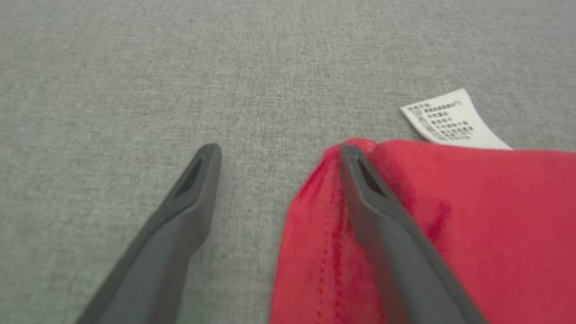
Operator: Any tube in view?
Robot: No
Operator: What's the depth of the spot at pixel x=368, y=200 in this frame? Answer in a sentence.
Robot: The distance between the lens and the spot at pixel x=368, y=200 is 8.2 cm.
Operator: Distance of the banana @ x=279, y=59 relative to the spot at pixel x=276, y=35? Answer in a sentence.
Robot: I don't see a banana.
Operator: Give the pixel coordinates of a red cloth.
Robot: x=525, y=245
